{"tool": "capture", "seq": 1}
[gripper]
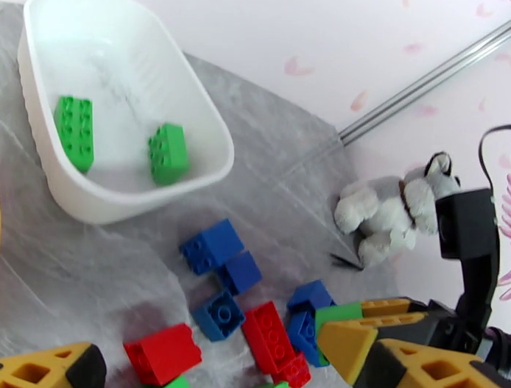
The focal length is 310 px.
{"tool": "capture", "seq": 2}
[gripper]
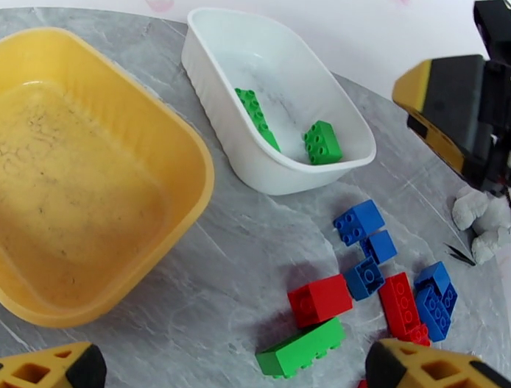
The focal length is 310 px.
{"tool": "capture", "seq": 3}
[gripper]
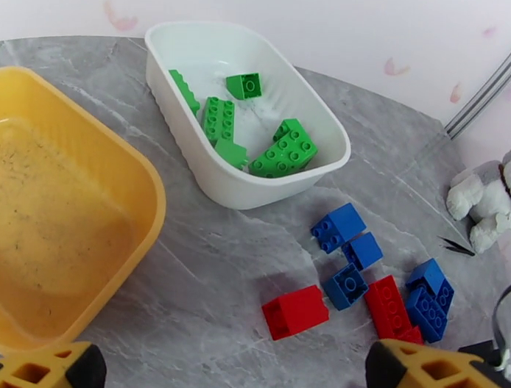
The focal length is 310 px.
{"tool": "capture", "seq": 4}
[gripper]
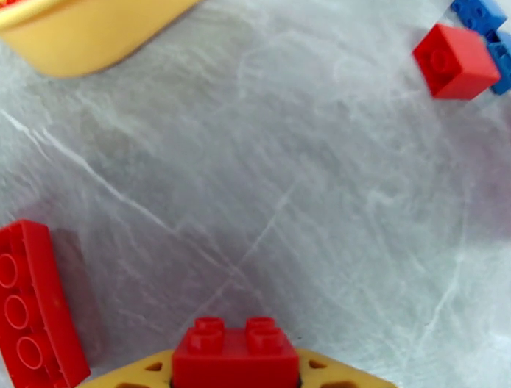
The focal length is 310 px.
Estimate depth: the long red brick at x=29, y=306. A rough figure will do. 0.08 meters
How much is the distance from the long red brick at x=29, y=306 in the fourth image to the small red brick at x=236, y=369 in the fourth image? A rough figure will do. 0.08 meters
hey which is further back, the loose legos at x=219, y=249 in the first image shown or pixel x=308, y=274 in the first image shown pixel x=308, y=274 in the first image shown
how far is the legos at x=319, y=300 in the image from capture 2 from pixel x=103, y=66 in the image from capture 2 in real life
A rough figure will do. 0.25 meters
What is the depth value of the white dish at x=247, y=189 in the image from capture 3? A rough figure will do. 0.24 meters
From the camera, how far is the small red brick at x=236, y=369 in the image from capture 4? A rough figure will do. 0.06 meters
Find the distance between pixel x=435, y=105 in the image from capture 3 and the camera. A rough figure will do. 0.62 meters
